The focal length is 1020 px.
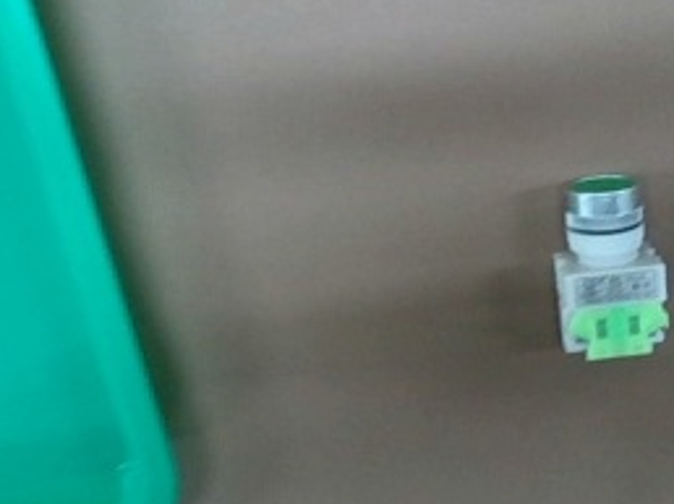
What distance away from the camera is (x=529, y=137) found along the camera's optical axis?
0.373m

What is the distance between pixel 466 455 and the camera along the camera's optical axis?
1.355 feet

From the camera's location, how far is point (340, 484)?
0.419 meters

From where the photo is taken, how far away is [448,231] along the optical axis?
15.17 inches

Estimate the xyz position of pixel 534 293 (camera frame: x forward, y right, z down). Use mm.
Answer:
(391, 77, 16)

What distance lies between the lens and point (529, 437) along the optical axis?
1.343 feet

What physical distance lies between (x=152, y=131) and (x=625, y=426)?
0.723ft

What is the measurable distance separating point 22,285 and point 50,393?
0.150 ft

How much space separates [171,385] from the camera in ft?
1.340

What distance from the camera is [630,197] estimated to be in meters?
0.358

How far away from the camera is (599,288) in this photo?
36.1 centimetres

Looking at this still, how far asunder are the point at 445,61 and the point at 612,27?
0.202 ft

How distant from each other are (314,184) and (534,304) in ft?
0.320

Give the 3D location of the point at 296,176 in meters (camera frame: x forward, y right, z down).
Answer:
(0.381, -0.015, -0.028)

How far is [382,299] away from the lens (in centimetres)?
39.4

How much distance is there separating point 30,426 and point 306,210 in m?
0.145

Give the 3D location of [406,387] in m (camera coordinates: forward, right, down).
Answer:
(0.405, 0.028, 0.055)

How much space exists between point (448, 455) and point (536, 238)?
0.322 ft
